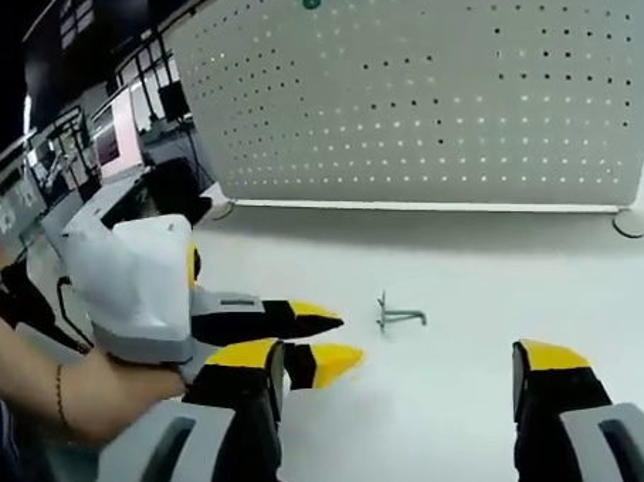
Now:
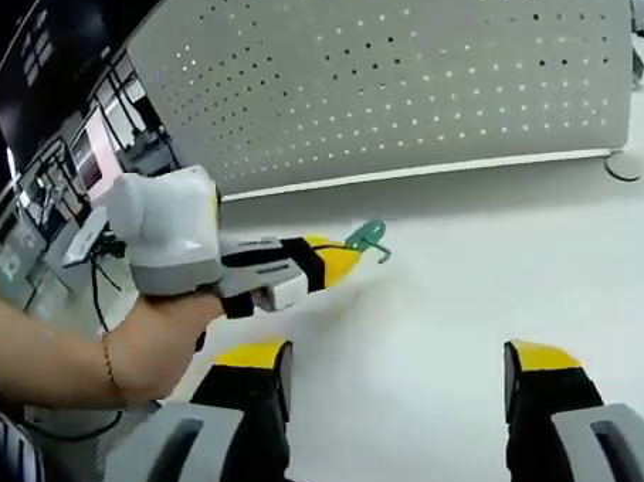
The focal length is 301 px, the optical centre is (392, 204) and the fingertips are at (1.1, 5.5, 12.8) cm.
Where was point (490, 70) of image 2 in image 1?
[517, 121]
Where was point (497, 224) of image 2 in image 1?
[504, 266]
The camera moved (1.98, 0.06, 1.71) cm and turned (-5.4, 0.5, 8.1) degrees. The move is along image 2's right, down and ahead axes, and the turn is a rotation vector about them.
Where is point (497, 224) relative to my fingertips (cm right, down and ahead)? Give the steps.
Match in image 1: (504, 266)
Lens distortion: small
Corrected for the turn = (504, 266) rotated by (5.4, -0.5, -8.1) degrees = (505, 221)
Shift in x = 505 − 497 = 8 px, too small to triangulate
Depth ≈ 29.2 cm
Right of the camera ≈ 10.6 cm
Down from the camera ≈ 2.1 cm
From the fingertips = (right, down, depth) − fingertips = (10.6, 2.1, 29.2) − (1.1, 5.5, 12.8) = (9.5, -3.4, 16.4) cm
Between the fingers? no
